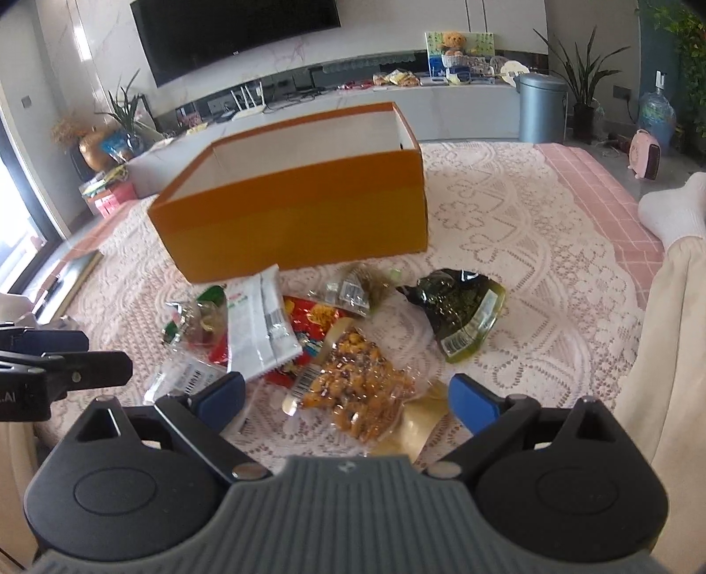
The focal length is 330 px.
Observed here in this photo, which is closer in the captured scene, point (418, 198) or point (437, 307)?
point (437, 307)

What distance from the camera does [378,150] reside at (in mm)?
456

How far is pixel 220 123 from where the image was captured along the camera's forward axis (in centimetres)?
157.2

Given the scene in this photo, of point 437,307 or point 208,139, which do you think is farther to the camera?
point 208,139

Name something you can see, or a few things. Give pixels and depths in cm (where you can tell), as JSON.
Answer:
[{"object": "white sock", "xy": [675, 212]}, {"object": "dark green packet", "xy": [459, 309], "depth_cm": 26.4}, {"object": "long white sachet", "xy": [260, 327], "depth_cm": 25.7}, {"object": "orange-yellow snack packet", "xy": [358, 389], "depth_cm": 21.8}, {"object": "open orange box", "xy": [300, 230], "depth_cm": 32.2}, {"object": "red packet", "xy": [311, 316], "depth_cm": 27.5}]

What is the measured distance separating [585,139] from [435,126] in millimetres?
946

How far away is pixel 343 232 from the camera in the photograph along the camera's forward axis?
12.74 inches

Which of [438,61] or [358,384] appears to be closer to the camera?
[358,384]

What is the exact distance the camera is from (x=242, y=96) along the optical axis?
1618 mm

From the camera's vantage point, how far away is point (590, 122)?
132.4cm

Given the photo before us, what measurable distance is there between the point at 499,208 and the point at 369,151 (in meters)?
0.209

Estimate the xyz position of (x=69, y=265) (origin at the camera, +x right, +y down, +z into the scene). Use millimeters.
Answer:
(-605, -70, 513)

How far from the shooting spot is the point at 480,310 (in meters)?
0.258

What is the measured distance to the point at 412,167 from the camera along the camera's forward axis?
27.1cm

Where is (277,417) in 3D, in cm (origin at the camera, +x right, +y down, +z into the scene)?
(-5.7, 9.3, 24.2)

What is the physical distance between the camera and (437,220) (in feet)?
1.237

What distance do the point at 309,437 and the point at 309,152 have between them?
39.9 cm

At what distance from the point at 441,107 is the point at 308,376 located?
1.658 meters
